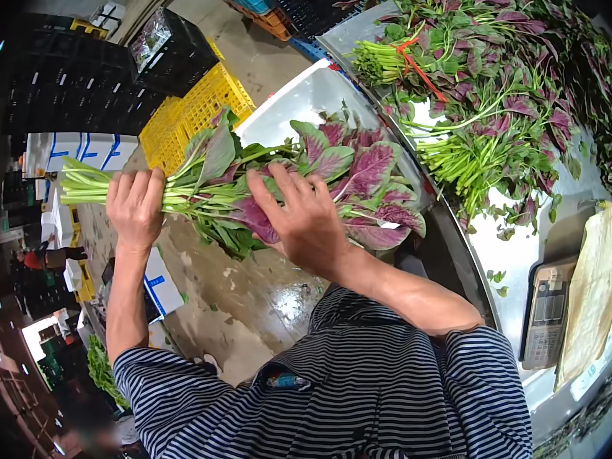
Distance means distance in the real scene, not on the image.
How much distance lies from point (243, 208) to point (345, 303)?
0.902 ft

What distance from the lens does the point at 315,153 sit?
0.357 meters

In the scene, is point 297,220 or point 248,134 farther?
point 248,134

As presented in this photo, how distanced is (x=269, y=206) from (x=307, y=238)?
0.187ft

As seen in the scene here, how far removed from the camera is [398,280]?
26.6 centimetres

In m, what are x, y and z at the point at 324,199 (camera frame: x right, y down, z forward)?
(0.024, -0.038, 0.294)

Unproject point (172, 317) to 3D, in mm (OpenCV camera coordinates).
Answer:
(-1275, 836, 1891)

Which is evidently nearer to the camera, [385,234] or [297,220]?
[297,220]

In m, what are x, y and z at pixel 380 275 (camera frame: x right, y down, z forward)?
(0.090, 0.055, 0.271)

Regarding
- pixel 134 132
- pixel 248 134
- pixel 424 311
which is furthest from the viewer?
pixel 134 132

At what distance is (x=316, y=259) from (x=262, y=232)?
71 millimetres

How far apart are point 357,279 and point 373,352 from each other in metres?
0.098

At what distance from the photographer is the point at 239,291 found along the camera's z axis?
1.626 meters

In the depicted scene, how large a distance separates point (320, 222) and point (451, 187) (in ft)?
1.105

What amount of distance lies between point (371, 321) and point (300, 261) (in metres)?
0.178

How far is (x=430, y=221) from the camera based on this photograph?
112.0cm

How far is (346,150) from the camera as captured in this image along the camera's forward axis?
348 mm

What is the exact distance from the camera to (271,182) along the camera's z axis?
0.289 m

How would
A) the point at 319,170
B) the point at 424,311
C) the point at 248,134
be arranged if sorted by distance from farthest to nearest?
the point at 248,134
the point at 319,170
the point at 424,311

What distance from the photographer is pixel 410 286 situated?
261 millimetres

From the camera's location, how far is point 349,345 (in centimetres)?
28.1

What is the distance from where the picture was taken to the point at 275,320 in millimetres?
1590

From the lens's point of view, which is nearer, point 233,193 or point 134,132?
point 233,193
